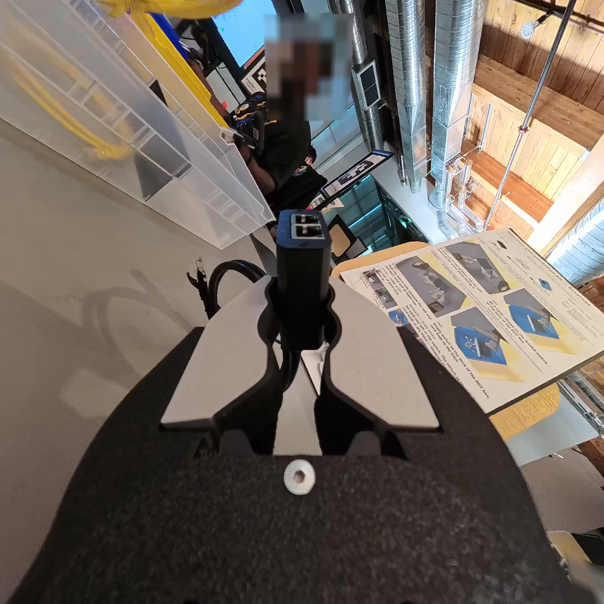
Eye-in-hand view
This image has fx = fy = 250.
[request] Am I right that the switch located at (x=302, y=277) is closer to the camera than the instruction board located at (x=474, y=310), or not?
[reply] yes
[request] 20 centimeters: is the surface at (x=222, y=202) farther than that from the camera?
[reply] yes
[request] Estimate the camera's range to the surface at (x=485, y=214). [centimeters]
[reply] ~469.8 centimeters
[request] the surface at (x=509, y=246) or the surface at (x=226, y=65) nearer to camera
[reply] the surface at (x=509, y=246)
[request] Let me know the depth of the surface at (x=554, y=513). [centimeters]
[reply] ~419.8 centimeters
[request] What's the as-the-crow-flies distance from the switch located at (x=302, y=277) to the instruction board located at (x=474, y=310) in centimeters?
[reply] ~43.8 centimeters
